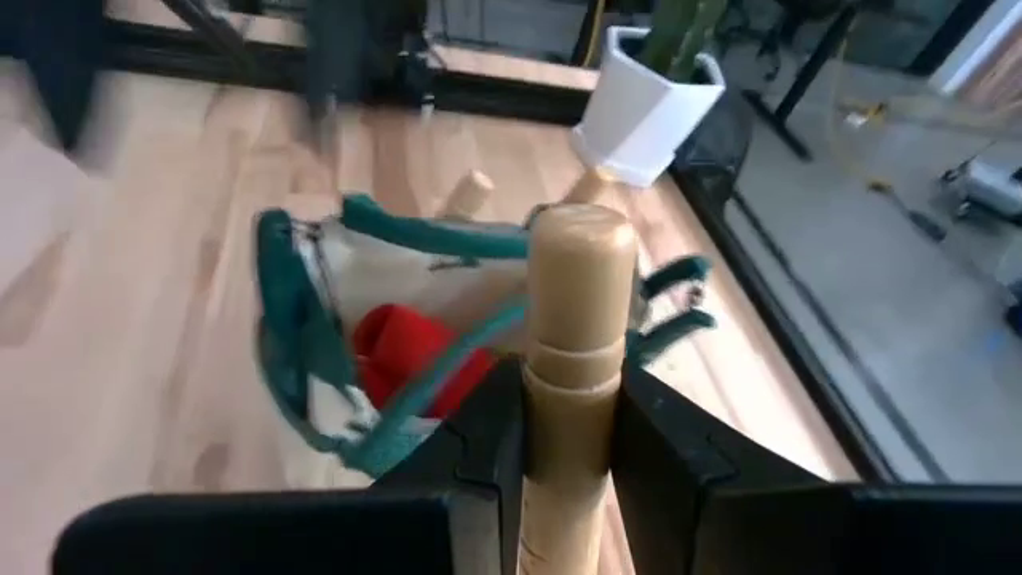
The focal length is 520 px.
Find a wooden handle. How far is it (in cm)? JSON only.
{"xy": [583, 237], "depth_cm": 7.7}
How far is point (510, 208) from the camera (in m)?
0.541
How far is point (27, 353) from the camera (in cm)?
31.8
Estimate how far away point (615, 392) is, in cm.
8.7
